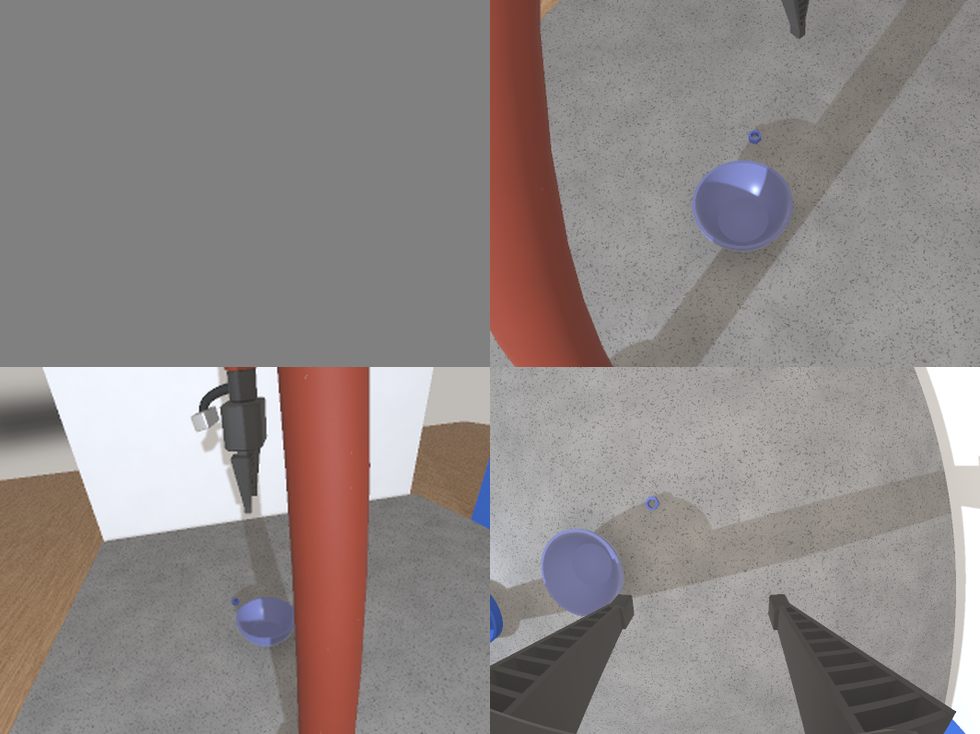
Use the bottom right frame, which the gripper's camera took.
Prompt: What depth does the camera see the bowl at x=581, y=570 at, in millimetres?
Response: 300 millimetres from the camera.

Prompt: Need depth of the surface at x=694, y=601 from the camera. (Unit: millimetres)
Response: Looks like 325 millimetres.

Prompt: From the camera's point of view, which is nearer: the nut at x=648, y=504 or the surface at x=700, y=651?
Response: The nut at x=648, y=504 sits closer.

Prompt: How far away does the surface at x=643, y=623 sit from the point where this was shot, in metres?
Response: Approximately 0.326 metres.

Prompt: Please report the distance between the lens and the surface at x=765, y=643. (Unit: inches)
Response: About 13.7 inches.

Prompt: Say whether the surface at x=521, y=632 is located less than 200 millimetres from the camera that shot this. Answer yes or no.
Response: No

